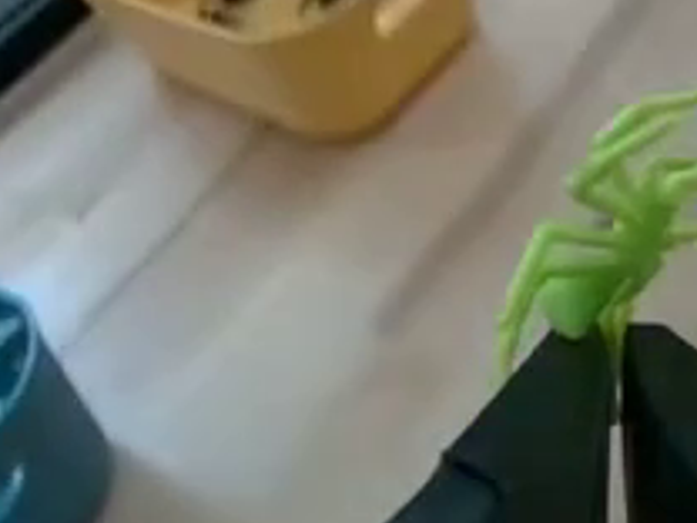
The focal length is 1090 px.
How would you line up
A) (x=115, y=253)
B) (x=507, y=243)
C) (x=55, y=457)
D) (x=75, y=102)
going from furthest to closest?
(x=75, y=102)
(x=115, y=253)
(x=507, y=243)
(x=55, y=457)

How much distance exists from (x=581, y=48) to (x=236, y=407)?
17.0 cm

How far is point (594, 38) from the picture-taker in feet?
1.238

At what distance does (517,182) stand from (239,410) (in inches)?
4.37

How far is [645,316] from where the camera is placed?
11.76 inches

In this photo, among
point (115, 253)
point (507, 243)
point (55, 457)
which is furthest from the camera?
point (115, 253)

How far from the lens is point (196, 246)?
38.2 centimetres

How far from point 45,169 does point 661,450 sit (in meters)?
0.386

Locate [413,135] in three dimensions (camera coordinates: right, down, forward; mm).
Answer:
(24, -44, 378)

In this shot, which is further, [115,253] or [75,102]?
[75,102]

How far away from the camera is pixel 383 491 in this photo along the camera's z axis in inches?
11.66

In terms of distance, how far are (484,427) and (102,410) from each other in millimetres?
284

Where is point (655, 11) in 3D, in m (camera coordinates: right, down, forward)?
(0.111, -0.090, 0.375)

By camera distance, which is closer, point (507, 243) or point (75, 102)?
point (507, 243)

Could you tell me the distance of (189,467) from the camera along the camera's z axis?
0.325 meters

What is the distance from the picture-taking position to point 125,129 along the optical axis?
438 millimetres

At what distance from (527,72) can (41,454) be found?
199 millimetres

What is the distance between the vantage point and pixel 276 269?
36.2 cm

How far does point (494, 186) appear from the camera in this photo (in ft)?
1.148

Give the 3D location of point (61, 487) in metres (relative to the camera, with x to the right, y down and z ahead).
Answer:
(-0.074, 0.059, 0.308)

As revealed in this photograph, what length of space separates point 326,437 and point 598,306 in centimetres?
21.8

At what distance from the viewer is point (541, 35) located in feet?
1.275

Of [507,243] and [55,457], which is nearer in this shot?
[55,457]
